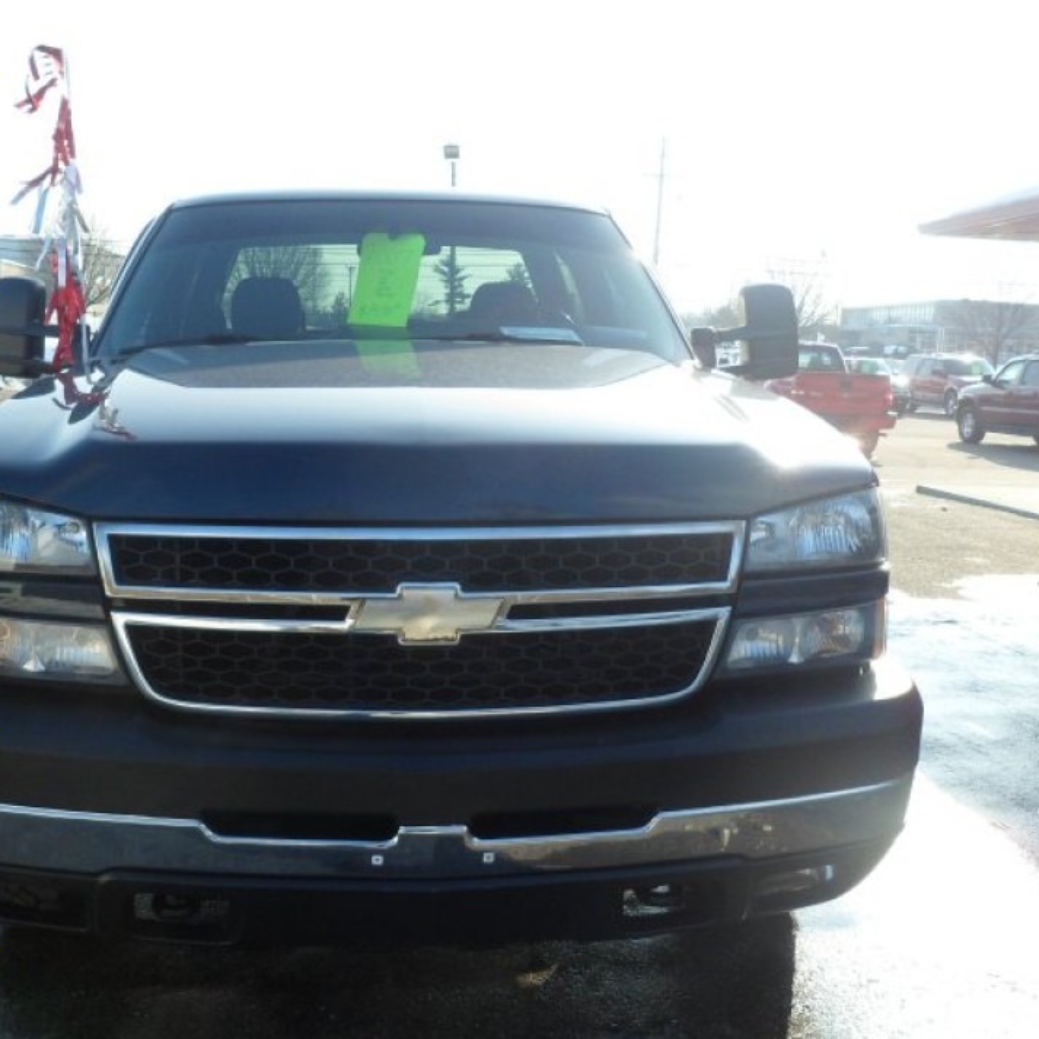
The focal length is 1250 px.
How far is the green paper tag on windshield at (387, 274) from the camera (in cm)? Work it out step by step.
Opposite edges: (386, 233), (386, 328)
Physical size ≈ 27.8 cm
Size in pixels = 328 − 233 = 95 px
Distance = focal length × physical size ÷ size in pixels = 1250 × 27.8 ÷ 95 = 365.8 cm
